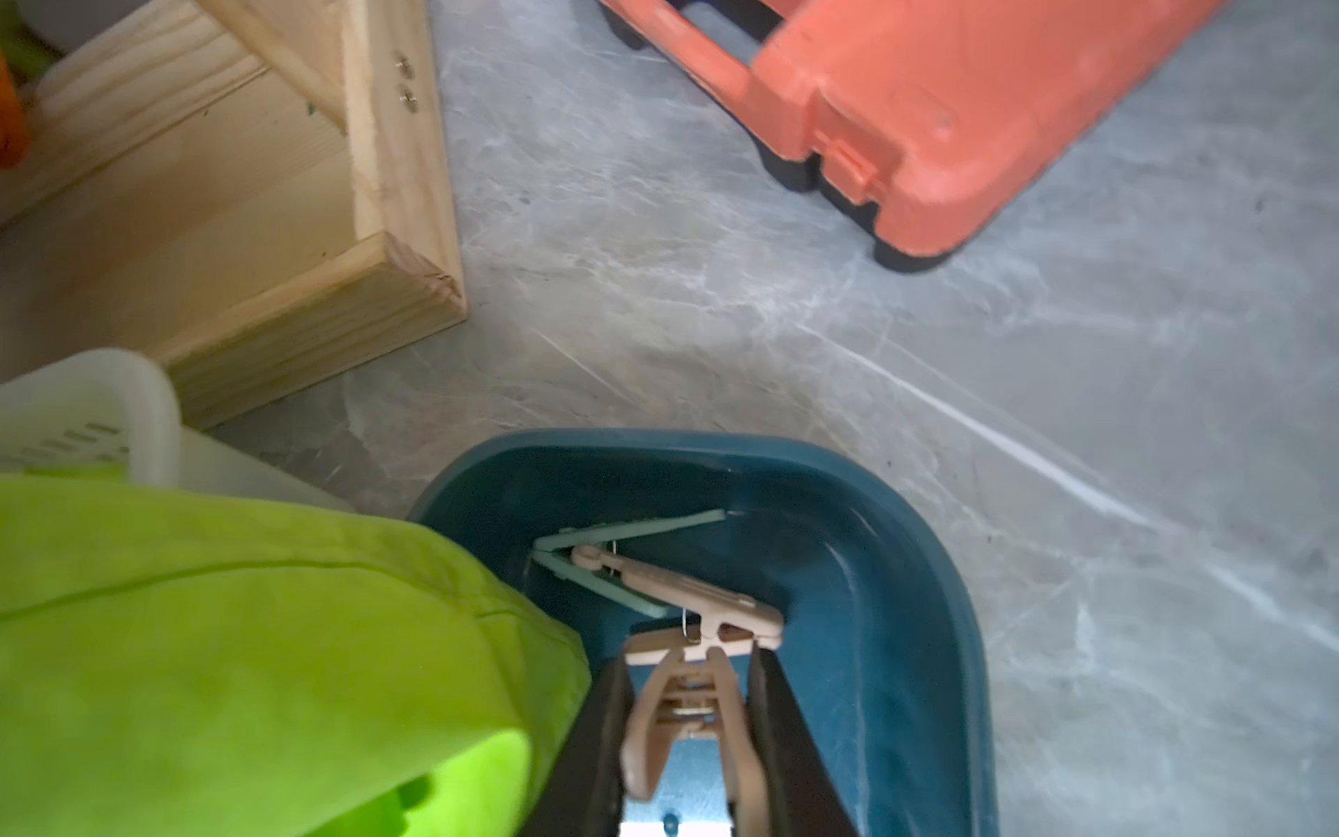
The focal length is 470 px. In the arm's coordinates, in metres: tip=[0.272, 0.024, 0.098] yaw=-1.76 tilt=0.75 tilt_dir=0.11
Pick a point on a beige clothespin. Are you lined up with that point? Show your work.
Beige clothespin: at (685, 724)
Going straight down, the gripper lands at: (691, 688)
Offset right in the image ≈ 0.000 m
Offset up in the image ≈ -0.005 m
Image right, in the arm's axes = (cos(yaw), sin(yaw)) = (cos(-1.76), sin(-1.76)) = (-0.188, -0.982)
Image up, in the arm's axes = (-sin(yaw), cos(yaw)) = (0.982, -0.188)
Move = offset right × image right + offset up × image up = 0.000 × (-0.188, -0.982) + (-0.005) × (0.982, -0.188) = (-0.005, 0.001) m
New position = tip + move = (0.272, 0.024) + (-0.005, 0.001) = (0.267, 0.025) m
Distance to move = √((-0.005)² + 0.001²) = 0.005 m
Lined up (within 0.02 m)? 0.005 < 0.02, so yes
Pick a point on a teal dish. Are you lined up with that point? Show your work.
Teal dish: at (905, 579)
Going straight down, the gripper lands at: (691, 688)
Offset right in the image ≈ 0.051 m
Offset up in the image ≈ 0.018 m
Image right, in the arm's axes = (cos(yaw), sin(yaw)) = (cos(-1.76), sin(-1.76)) = (-0.188, -0.982)
Image up, in the arm's axes = (-sin(yaw), cos(yaw)) = (0.982, -0.188)
Move = offset right × image right + offset up × image up = 0.051 × (-0.188, -0.982) + 0.018 × (0.982, -0.188) = (0.008, -0.053) m
New position = tip + move = (0.272, 0.024) + (0.008, -0.053) = (0.280, -0.029) m
Distance to move = √(0.008² + (-0.053)²) = 0.054 m
Lined up (within 0.02 m)? 0.054 ≥ 0.02, so no
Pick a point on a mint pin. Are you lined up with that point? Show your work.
Mint pin: at (602, 535)
Going straight down, the gripper lands at: (691, 688)
Offset right in the image ≈ -0.052 m
Offset up in the image ≈ 0.029 m
Image right, in the arm's axes = (cos(yaw), sin(yaw)) = (cos(-1.76), sin(-1.76)) = (-0.188, -0.982)
Image up, in the arm's axes = (-sin(yaw), cos(yaw)) = (0.982, -0.188)
Move = offset right × image right + offset up × image up = -0.052 × (-0.188, -0.982) + 0.029 × (0.982, -0.188) = (0.038, 0.046) m
New position = tip + move = (0.272, 0.024) + (0.038, 0.046) = (0.310, 0.070) m
Distance to move = √(0.038² + 0.046²) = 0.060 m
Lined up (within 0.02 m)? 0.060 ≥ 0.02, so no
